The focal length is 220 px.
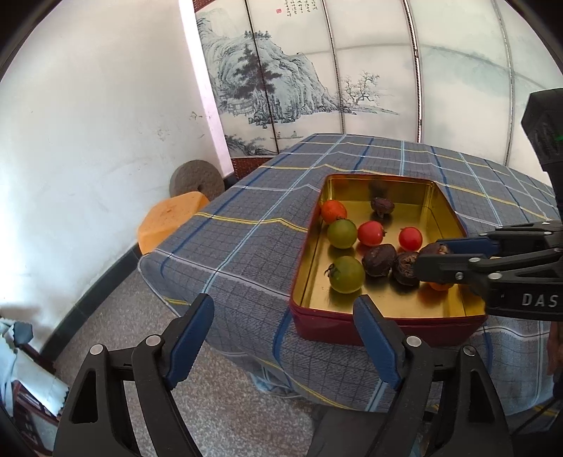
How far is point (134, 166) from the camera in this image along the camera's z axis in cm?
113.8

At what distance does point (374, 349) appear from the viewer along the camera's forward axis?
0.078 meters

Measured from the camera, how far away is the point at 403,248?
22.7 cm

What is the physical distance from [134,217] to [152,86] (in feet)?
3.101

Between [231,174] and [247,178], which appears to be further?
[231,174]

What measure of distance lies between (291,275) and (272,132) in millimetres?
1398

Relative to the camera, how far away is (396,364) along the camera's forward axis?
0.061 metres

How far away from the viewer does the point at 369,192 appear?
0.311m

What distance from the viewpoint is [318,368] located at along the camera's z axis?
0.162m

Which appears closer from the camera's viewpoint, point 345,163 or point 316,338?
point 316,338

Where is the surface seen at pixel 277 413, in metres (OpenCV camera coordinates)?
(-0.018, 0.601, 0.563)

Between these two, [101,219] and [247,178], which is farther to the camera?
[101,219]

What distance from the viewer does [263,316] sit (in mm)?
204

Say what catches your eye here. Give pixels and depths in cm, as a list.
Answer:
- plaid tablecloth [246, 253]: 27.3 cm
- round millstone [197, 179]: 151.6 cm
- painted screen [316, 81]: 101.4 cm
- orange stool [172, 218]: 75.0 cm

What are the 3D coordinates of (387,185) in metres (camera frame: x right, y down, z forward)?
(0.159, -0.080, 0.294)

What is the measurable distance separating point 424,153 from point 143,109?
1.584m

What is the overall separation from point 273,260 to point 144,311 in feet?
3.698

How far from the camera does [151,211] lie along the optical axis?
2.788 feet
